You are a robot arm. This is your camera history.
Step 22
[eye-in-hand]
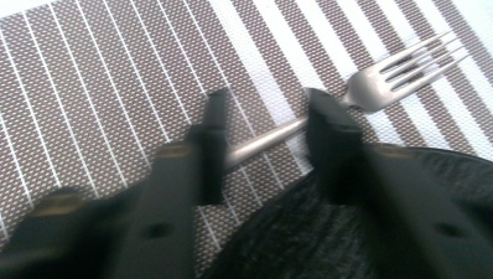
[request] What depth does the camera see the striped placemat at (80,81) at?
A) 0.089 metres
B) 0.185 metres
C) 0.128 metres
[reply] C
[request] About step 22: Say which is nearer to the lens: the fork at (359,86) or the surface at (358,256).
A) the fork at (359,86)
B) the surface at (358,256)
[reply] B
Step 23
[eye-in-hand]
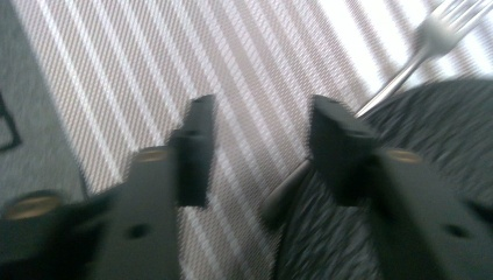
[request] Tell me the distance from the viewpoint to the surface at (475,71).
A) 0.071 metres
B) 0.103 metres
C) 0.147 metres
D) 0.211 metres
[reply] C
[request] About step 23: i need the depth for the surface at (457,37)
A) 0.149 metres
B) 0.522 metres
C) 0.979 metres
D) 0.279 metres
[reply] A
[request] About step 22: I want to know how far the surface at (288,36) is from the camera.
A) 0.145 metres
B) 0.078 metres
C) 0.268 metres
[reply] A
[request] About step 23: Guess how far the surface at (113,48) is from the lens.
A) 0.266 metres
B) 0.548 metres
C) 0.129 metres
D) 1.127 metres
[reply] C
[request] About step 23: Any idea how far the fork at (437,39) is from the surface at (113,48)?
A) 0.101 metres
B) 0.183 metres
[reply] B
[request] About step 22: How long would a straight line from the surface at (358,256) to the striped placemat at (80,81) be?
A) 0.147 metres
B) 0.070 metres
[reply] A
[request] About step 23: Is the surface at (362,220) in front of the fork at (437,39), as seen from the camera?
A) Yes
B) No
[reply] A
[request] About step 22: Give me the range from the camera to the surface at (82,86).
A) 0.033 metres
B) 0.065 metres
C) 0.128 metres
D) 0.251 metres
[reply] C
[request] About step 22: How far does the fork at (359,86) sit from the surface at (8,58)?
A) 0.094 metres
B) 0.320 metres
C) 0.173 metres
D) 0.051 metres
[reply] C
